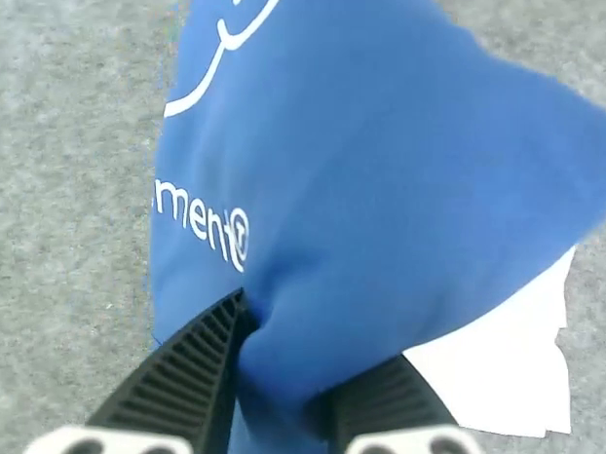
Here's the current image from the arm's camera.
Input: distance from camera to the spot at pixel (x=168, y=91)?
Output: ~22.8 centimetres
Input: What depth does the camera see the spot at pixel (x=117, y=73) at?
Output: ~22.7 centimetres
Input: Give me the range from the camera to the spot at pixel (x=140, y=302).
Output: ~22.5 centimetres
Input: Say how far the spot at pixel (x=589, y=247) is from the spot at pixel (x=9, y=362).
Output: ~30.8 centimetres
Input: What depth would a depth sensor at the camera report for the spot at pixel (x=589, y=247)?
Output: ~23.7 centimetres
Input: which is nearer, the spot at pixel (x=128, y=264) or the spot at pixel (x=418, y=409)
Output: the spot at pixel (x=418, y=409)
Input: i need the depth for the spot at pixel (x=9, y=362)
Output: ~22.1 centimetres
Input: I want to know how far the spot at pixel (x=418, y=409) is from the spot at pixel (x=117, y=73).
Output: ~21.6 centimetres
